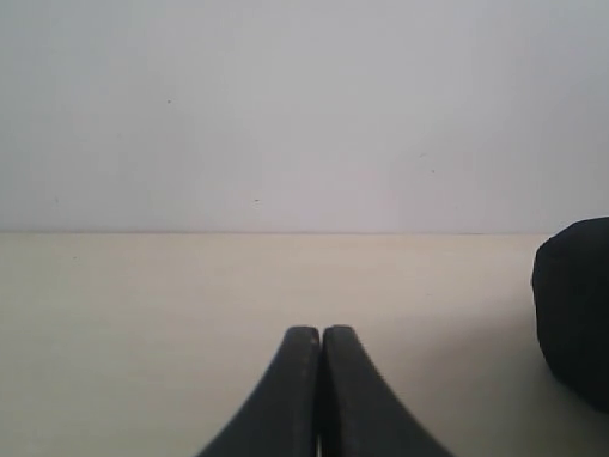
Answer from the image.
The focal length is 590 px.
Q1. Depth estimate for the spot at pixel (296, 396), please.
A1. about 3.5 inches

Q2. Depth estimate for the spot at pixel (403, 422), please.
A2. about 3.2 inches

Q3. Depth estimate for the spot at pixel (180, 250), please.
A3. about 27.6 inches

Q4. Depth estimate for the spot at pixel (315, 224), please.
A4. about 28.6 inches

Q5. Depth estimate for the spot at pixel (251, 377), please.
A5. about 19.0 inches

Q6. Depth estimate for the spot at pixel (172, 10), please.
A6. about 24.7 inches

